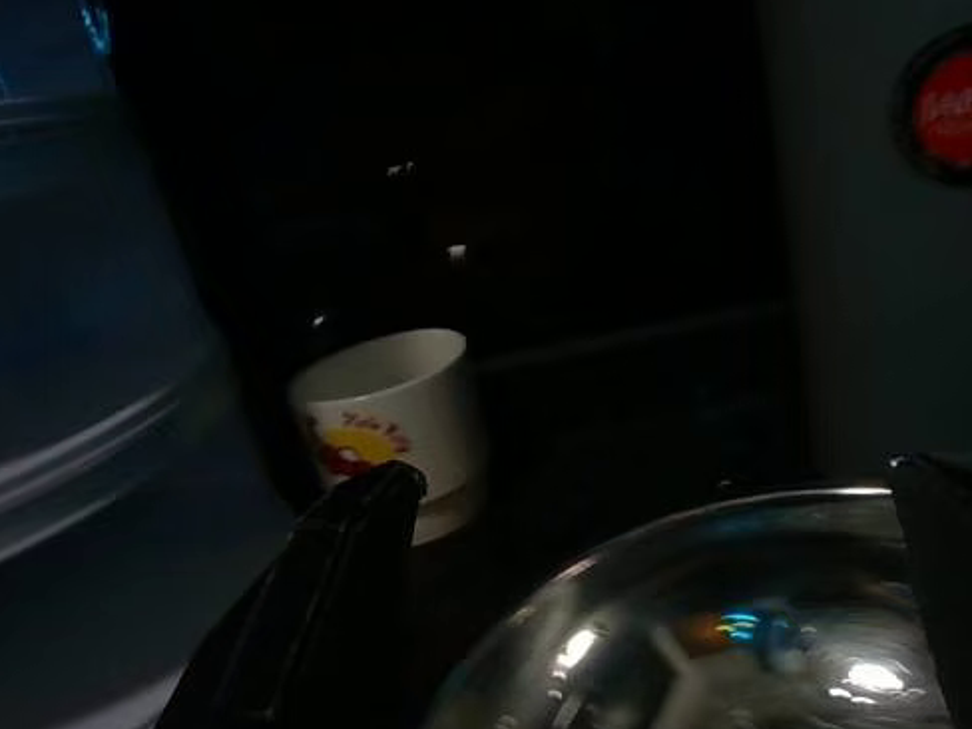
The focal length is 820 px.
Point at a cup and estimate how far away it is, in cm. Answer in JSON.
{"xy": [391, 397], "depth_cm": 36.1}
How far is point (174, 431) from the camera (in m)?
0.316
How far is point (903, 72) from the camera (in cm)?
25.8
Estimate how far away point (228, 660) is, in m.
0.071
